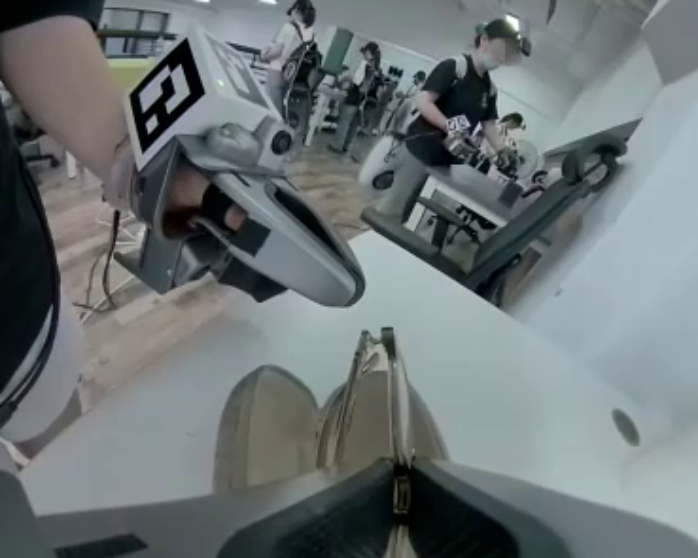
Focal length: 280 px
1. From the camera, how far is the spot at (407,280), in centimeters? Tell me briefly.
The camera is separated from the spot at (407,280) by 39.8 centimeters.
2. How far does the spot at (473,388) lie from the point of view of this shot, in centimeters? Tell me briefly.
The distance from the camera to the spot at (473,388) is 27.2 centimeters.
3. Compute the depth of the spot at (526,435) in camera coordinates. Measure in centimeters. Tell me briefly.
From where the picture was taken, the spot at (526,435) is about 23.4 centimeters away.
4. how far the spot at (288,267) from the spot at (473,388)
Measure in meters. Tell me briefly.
The straight-line distance between the spot at (288,267) and the spot at (473,388) is 0.231 meters.
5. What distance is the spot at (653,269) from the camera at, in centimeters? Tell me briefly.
The depth of the spot at (653,269) is 44.8 centimeters.
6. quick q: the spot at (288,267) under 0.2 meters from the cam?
Yes.
